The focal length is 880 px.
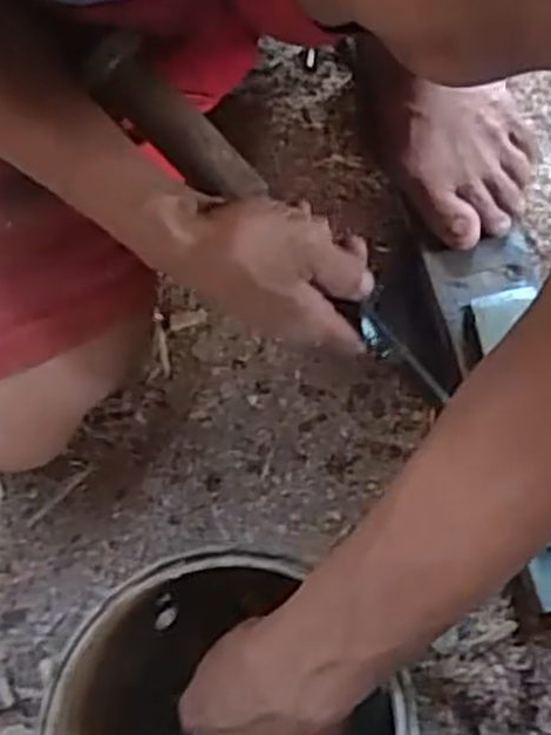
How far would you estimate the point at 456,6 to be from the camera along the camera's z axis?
30.4 centimetres

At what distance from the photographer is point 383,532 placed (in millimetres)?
366

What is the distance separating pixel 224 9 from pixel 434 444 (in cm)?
30.2

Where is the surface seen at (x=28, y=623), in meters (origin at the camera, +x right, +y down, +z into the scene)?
(-0.169, 0.177, 0.620)

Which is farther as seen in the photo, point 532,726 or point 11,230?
point 532,726

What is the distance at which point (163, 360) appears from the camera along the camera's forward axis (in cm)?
65.8

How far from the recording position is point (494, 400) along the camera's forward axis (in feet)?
1.115

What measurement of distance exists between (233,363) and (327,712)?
0.979ft

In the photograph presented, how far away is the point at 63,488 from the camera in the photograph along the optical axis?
641mm

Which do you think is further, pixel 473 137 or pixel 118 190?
pixel 473 137

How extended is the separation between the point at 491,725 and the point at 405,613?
266mm

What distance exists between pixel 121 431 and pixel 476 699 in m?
0.309

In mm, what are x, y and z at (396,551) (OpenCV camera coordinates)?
(50, 76, 359)

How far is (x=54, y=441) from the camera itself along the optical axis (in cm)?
58.8

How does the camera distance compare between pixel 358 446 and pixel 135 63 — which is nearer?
pixel 135 63

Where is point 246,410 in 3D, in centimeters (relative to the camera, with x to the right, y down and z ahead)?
(-2.0, 3.2, 64.2)

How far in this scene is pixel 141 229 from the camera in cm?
46.4

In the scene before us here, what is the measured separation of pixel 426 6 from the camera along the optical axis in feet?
1.037

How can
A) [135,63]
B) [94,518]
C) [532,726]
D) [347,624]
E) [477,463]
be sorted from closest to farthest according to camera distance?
[477,463] < [347,624] < [135,63] < [532,726] < [94,518]

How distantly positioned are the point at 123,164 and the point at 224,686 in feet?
0.886

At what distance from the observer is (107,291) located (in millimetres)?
541

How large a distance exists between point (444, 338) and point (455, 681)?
236mm

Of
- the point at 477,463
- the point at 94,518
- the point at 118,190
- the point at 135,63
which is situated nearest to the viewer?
the point at 477,463
